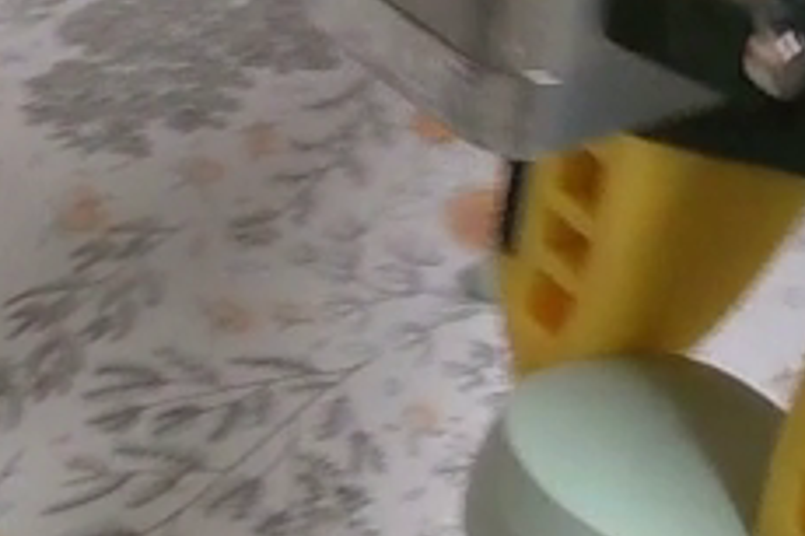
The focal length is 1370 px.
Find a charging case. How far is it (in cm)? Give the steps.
Location: (621, 502)
Endpoints: (470, 469), (750, 529)
Apparent size = √((750 − 470)² + (529 − 469)²) = 286 px
Real size ≈ 4.0 cm
Depth = focal length × real size / apparent size = 1370 × 4.0 / 286 = 19.2 cm
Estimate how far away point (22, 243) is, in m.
0.433
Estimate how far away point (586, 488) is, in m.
0.187
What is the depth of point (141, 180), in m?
0.465
